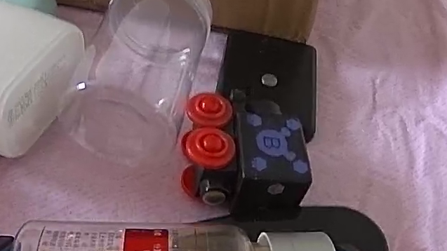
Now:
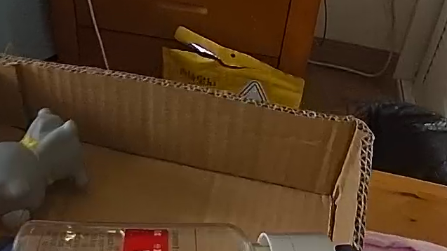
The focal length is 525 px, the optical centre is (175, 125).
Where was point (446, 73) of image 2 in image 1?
out of view
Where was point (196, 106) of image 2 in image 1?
out of view
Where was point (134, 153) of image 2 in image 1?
out of view
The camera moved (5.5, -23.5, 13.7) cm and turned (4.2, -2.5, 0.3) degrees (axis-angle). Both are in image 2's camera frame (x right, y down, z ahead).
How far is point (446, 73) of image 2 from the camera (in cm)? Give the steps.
Same point in image 1: out of view, so can't triangulate
Depth ≈ 104.3 cm
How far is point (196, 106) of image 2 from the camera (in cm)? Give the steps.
Same point in image 1: out of view, so can't triangulate
Depth ≈ 29.5 cm
